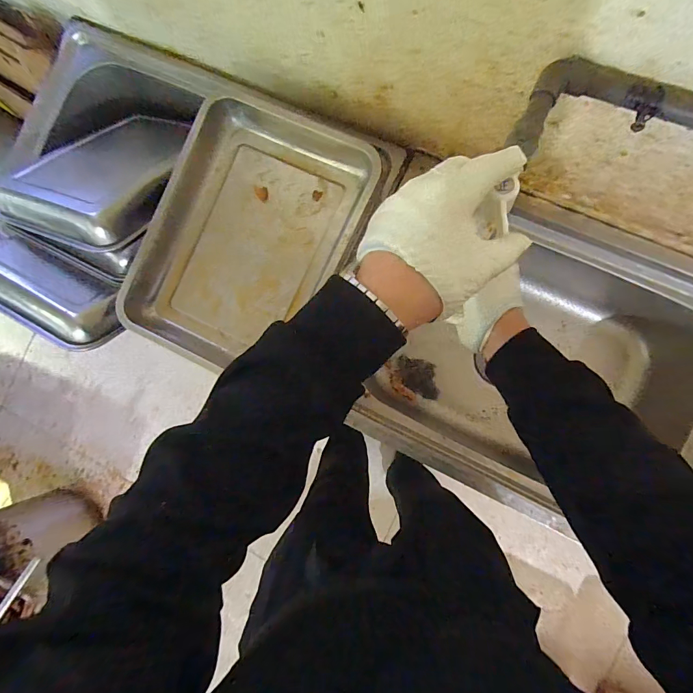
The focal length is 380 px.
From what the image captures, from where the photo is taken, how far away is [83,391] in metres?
1.476

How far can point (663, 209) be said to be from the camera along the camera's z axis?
1.594ft

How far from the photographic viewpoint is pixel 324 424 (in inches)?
23.61

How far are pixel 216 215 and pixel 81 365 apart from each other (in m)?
1.201

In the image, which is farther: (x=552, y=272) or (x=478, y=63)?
(x=552, y=272)

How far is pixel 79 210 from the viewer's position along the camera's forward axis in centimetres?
57.3

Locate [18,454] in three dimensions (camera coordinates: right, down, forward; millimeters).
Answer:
(-1306, 428, 1506)

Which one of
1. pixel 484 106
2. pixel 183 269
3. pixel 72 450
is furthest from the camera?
pixel 72 450

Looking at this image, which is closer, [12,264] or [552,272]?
[12,264]

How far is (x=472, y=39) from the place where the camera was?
0.380 meters

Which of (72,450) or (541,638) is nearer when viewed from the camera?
(541,638)

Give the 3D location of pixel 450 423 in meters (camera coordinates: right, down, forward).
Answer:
(0.211, 0.157, 0.769)

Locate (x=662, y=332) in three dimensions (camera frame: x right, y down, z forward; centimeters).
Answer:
(54.1, -2.4, 64.7)

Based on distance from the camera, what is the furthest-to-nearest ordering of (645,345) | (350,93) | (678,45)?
1. (645,345)
2. (350,93)
3. (678,45)

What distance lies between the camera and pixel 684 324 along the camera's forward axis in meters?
0.611

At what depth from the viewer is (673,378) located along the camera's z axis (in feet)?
2.118

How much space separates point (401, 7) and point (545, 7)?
0.137 m

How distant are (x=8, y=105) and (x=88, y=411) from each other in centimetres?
111.2

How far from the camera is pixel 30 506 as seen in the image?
4.550ft

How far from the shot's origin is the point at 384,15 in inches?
15.68

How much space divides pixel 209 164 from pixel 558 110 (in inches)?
18.82

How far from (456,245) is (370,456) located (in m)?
1.135

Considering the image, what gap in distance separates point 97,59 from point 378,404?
2.600ft
